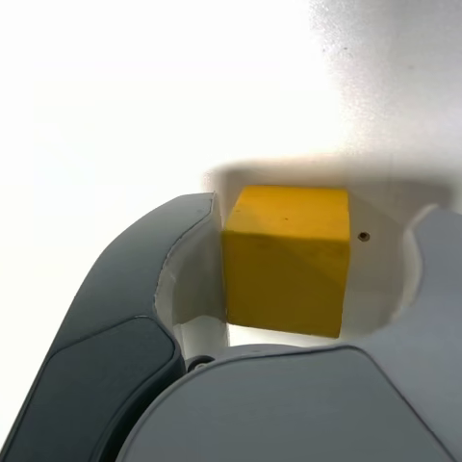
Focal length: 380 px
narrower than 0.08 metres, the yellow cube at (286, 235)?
yes
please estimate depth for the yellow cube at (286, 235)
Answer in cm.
The depth of the yellow cube at (286, 235) is 11 centimetres.
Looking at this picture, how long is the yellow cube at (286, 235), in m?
The object referred to as the yellow cube at (286, 235) is roughly 0.05 metres long.
